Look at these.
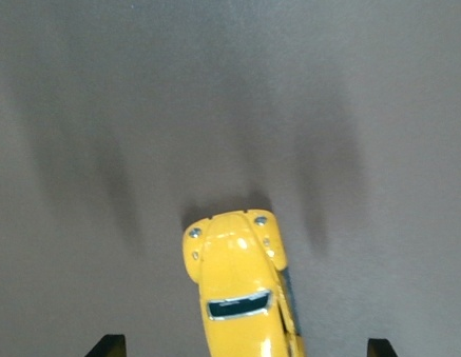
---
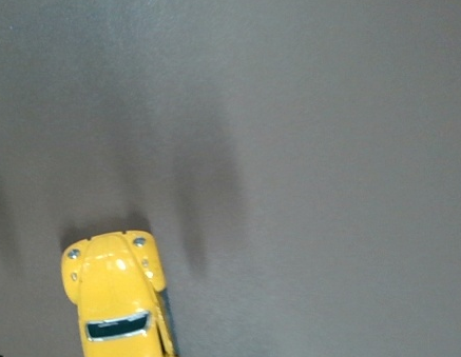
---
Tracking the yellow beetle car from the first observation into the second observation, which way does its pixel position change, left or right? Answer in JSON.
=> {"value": "left"}
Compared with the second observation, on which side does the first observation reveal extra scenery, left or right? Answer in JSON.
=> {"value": "left"}
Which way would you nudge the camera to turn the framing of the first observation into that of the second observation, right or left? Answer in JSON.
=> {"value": "right"}
